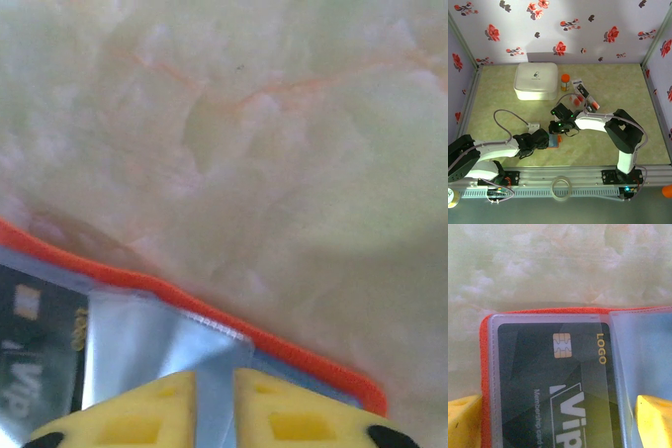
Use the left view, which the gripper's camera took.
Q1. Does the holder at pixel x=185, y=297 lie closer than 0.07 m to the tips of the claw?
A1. yes

